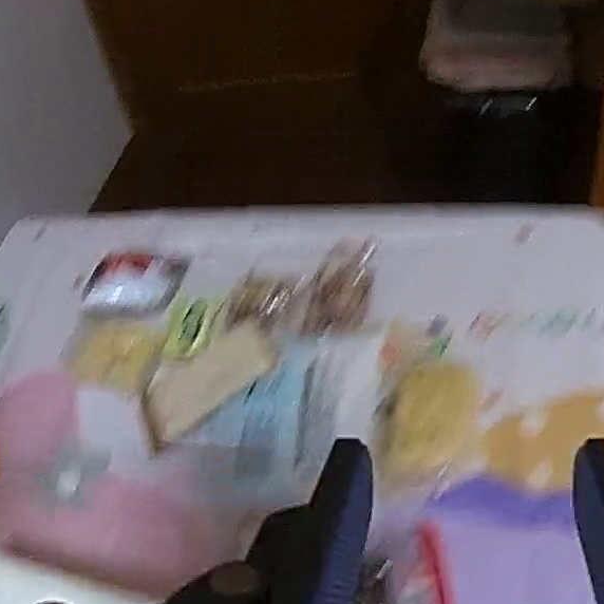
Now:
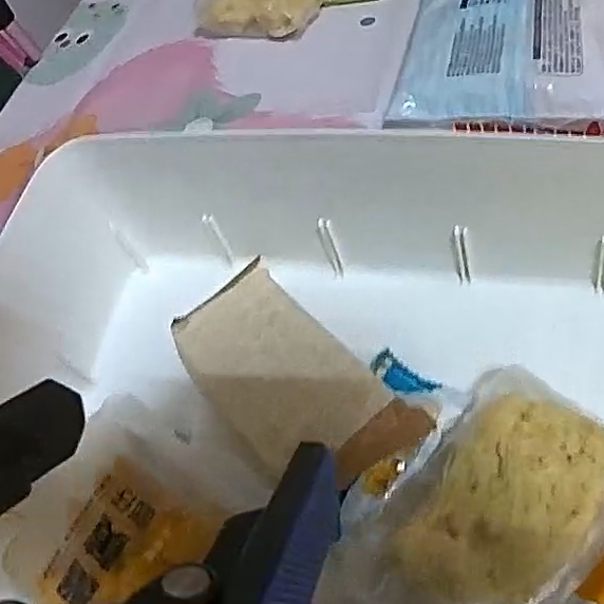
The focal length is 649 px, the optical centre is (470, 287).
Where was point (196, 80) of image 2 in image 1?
[65, 425]
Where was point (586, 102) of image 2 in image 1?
hidden
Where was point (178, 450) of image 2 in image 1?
out of view
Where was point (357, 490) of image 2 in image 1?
out of view
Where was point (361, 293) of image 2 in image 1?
out of view
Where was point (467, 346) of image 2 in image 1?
out of view
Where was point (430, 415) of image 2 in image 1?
out of view
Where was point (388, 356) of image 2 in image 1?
out of view
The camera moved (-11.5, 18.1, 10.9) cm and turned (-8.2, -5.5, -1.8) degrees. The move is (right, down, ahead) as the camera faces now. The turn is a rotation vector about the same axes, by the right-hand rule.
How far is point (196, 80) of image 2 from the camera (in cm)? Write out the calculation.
In image 1: (65, 425)
Lens distortion: too large to triangulate
Estimated depth ≈ 40.0 cm
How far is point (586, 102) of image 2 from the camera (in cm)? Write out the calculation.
In image 1: hidden, so can't triangulate
Estimated depth ≈ 32.3 cm
